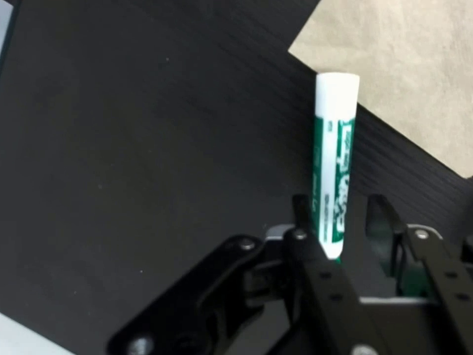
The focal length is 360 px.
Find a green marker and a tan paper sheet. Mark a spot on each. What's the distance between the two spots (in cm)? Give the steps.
Green marker: pixel (334, 167), depth ~ 15.9 cm
Tan paper sheet: pixel (445, 84), depth ~ 15.9 cm
Offset in the image plane ~ 6.1 cm
Depth offset = 15.9 - 15.9 = 0.0 cm
Distance = sqrt(offset in the image plane**2 + depth offset**2) = sqrt(6.1**2 + 0.0**2) = 6.1 cm
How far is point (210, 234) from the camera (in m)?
0.21
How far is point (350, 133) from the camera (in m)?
0.16
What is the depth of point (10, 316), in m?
0.26
